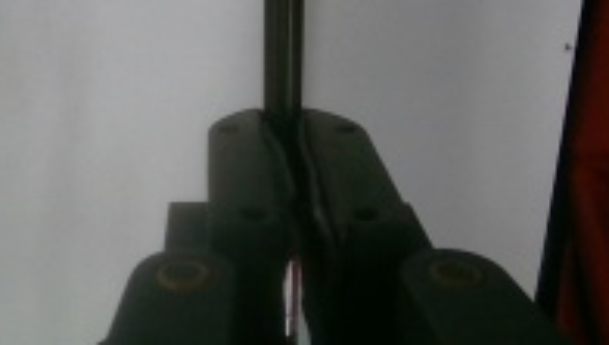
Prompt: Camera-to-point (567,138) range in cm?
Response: Roughly 25.3 cm from the viewpoint.

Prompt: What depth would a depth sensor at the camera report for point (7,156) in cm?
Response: Maybe 16.6 cm.

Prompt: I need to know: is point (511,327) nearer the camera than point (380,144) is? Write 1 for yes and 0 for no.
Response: 1

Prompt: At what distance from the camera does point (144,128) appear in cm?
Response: Close to 17.4 cm.

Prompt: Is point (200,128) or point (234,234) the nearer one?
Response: Point (234,234), I think.

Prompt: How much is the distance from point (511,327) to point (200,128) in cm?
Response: About 12.2 cm.

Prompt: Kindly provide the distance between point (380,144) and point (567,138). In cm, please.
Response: I'd say 9.7 cm.

